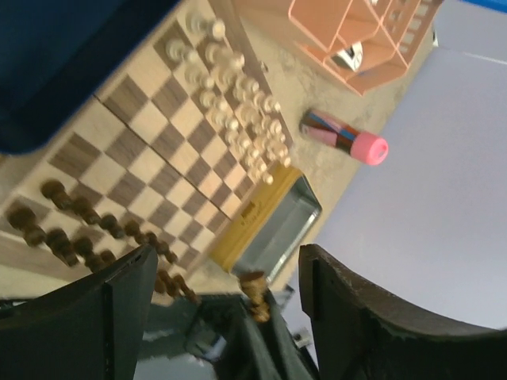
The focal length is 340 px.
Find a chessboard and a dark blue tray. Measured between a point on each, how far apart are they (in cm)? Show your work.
Chessboard: at (145, 174), depth ≈ 31.7 cm
Dark blue tray: at (13, 59), depth ≈ 21.8 cm
Gap across the image ≈ 8.9 cm
Depth gap = 31.7 − 21.8 = 9.9 cm
Total distance = √(gap across the image² + depth gap²) = √(8.9² + 9.9²) = 13.3 cm
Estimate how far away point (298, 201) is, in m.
0.653
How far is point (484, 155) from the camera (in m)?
0.751
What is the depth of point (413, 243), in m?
0.780
